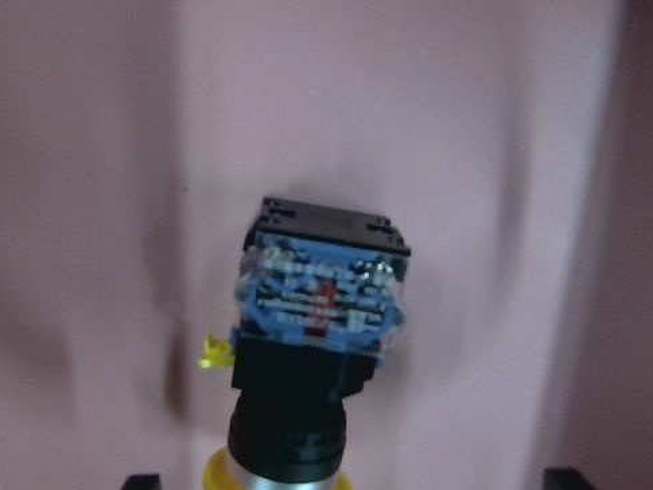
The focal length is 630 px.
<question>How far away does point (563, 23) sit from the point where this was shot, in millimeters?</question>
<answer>145 mm.</answer>
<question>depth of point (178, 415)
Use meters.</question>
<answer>0.172 m.</answer>
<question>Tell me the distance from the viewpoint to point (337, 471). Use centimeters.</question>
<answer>15.1 cm.</answer>
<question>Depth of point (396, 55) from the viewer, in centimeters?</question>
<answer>14.5 cm.</answer>
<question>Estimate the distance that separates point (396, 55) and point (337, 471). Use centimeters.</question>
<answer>9.9 cm.</answer>
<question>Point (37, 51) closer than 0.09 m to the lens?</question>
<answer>No.</answer>
